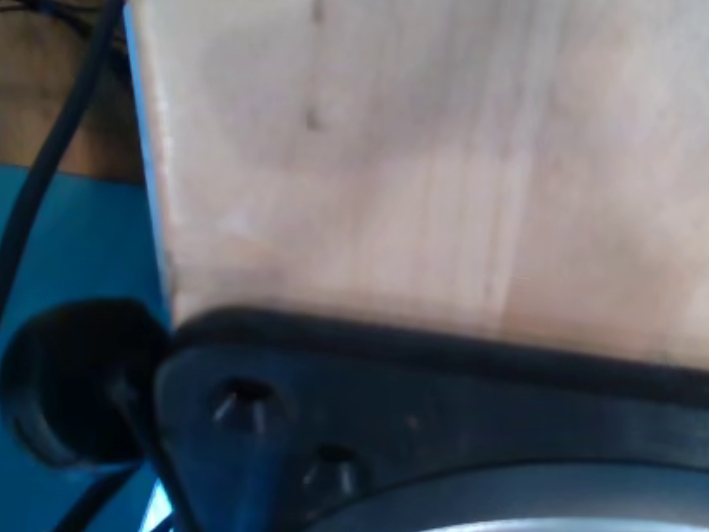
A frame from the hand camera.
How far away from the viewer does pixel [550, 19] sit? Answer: 98mm
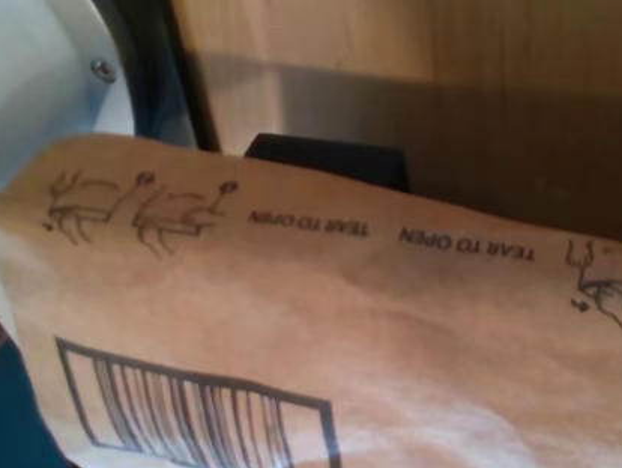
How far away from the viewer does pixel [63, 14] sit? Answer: 283mm
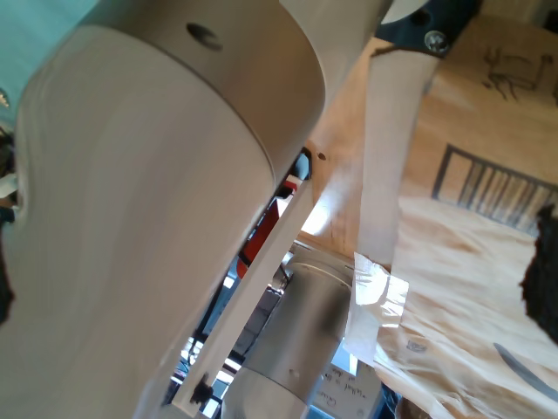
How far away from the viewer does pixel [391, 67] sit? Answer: 220mm
